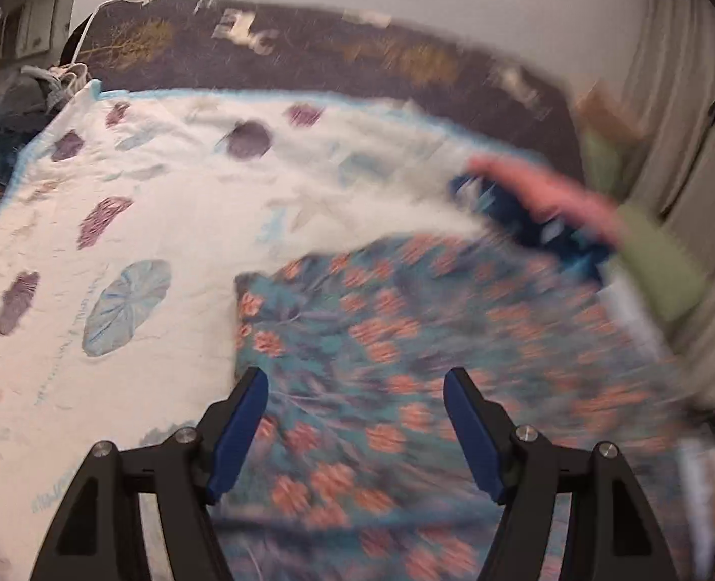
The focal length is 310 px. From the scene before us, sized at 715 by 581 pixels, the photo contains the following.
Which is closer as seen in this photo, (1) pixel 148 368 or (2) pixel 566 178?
(1) pixel 148 368

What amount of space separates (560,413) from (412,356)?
0.132 meters

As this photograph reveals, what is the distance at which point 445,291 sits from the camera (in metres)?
0.256

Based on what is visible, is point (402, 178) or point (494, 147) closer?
point (402, 178)

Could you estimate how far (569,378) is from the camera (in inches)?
8.60

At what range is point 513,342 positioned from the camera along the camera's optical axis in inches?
9.41

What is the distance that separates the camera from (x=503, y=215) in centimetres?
39.8

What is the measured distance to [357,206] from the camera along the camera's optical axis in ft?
1.198

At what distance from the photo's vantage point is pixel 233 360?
0.603 ft

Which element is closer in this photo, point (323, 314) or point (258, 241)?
point (323, 314)

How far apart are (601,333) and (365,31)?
3.521ft

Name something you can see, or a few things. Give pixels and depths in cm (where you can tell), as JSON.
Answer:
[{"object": "white bedspread", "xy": [116, 219], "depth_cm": 31.7}, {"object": "dark patterned headboard", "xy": [317, 53], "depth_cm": 72.9}, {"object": "green pillow", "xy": [659, 259]}]

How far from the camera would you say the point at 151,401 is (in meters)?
0.151

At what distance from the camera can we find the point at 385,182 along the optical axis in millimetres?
607

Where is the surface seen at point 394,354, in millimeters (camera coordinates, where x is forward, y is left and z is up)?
(206, -25, -43)

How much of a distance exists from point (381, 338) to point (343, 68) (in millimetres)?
860

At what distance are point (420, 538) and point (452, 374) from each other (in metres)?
0.095

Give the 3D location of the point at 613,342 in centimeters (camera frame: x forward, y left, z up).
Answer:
(26.7, -30.0, -6.0)
